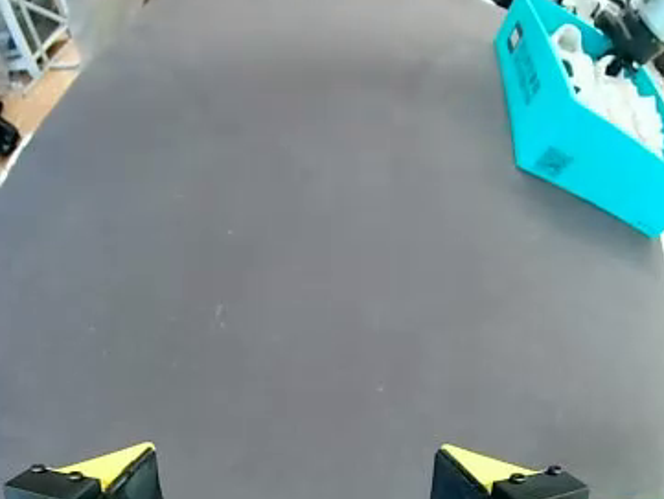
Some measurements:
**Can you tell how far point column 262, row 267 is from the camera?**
~14.1 inches

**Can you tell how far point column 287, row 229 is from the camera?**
~14.9 inches

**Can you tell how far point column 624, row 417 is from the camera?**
~13.6 inches

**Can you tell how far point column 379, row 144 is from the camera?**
~17.7 inches

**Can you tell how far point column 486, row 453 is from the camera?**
~12.1 inches

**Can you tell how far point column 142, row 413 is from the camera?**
~11.0 inches

